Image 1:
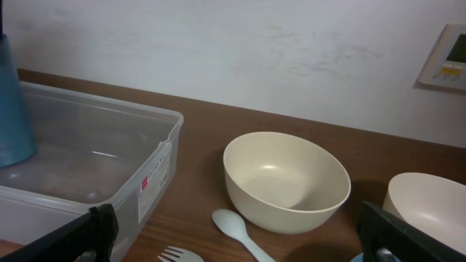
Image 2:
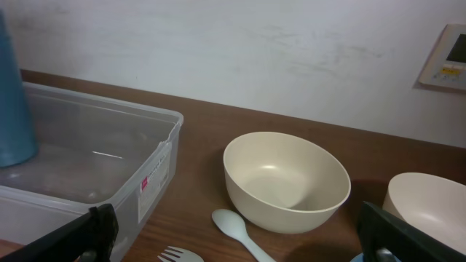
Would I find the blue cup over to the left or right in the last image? Left.
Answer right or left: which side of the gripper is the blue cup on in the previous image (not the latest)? Left.
